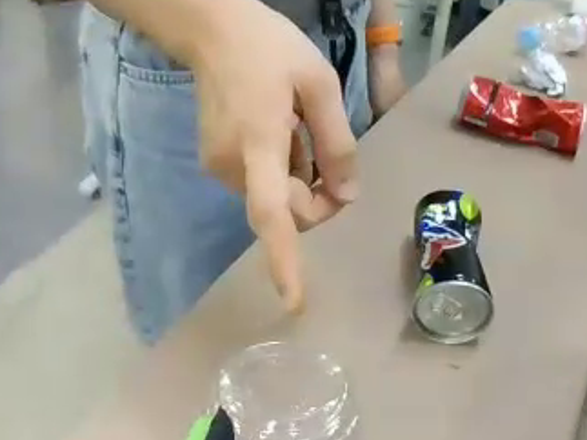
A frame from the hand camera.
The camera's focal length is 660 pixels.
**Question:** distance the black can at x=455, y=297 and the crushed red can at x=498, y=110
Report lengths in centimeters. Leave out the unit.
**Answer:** 29.7

